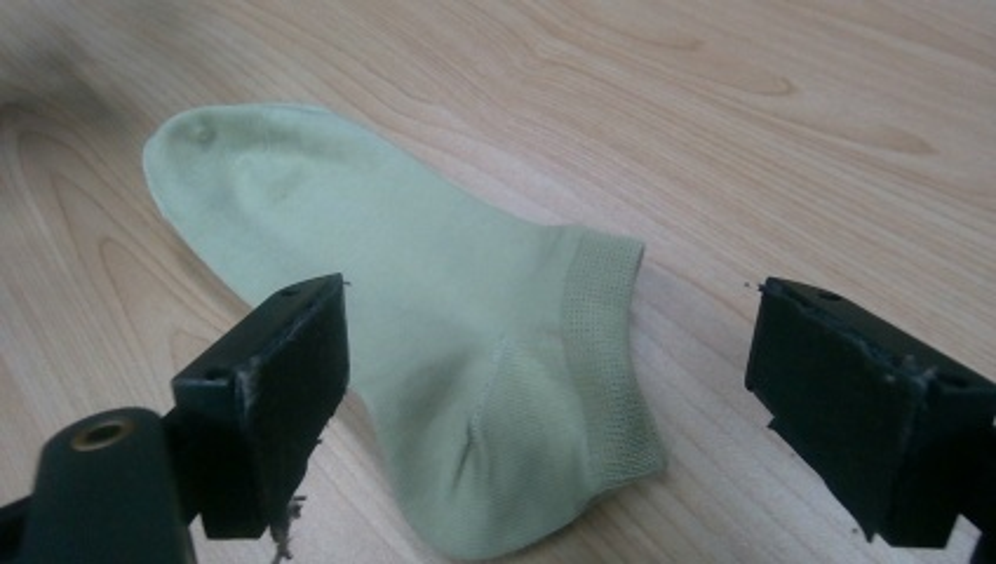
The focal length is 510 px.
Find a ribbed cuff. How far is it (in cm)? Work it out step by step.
Position in the image: (623, 440)
Edge pixels: (597, 234), (622, 482)
Size in pixels = √((622 - 597)² + (482 - 234)²) = 249 px
Physical size ≈ 6.8 cm
Depth = focal length × physical size / size in pixels = 510 × 6.8 / 249 = 13.9 cm
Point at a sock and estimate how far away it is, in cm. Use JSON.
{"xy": [489, 297], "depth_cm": 15.7}
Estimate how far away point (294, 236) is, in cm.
17.8
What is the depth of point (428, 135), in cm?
20.5
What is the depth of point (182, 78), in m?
0.24
